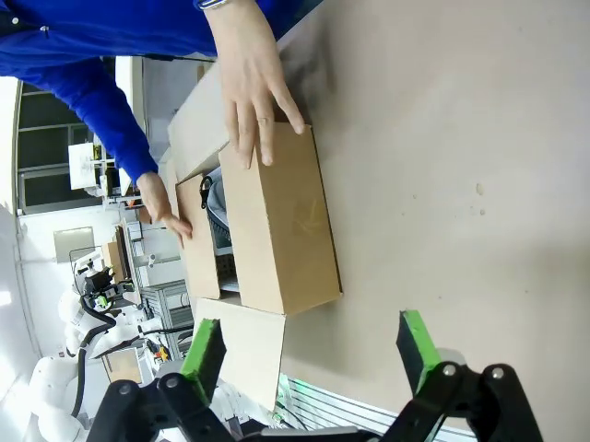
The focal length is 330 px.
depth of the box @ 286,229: 0.423 m
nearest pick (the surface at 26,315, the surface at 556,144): the surface at 556,144
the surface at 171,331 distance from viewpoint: 2.042 m
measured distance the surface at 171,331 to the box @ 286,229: 1.941 m
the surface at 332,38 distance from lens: 0.401 m
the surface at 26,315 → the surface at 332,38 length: 6.019 m
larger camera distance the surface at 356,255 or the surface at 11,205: the surface at 11,205
